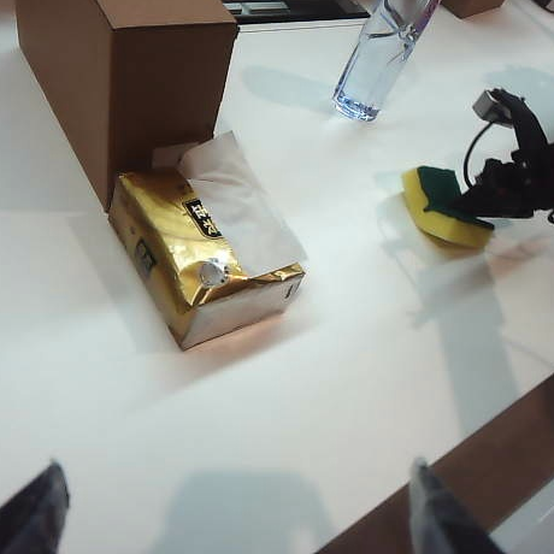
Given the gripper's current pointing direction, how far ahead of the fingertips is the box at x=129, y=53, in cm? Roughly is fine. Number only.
31

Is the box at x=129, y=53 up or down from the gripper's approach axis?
up

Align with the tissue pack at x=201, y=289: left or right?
left

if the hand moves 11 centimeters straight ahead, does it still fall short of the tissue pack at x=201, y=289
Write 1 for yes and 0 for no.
1

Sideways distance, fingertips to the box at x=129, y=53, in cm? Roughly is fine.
left by 10

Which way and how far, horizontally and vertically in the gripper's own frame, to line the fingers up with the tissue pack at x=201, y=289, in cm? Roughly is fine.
left by 6 / down by 12

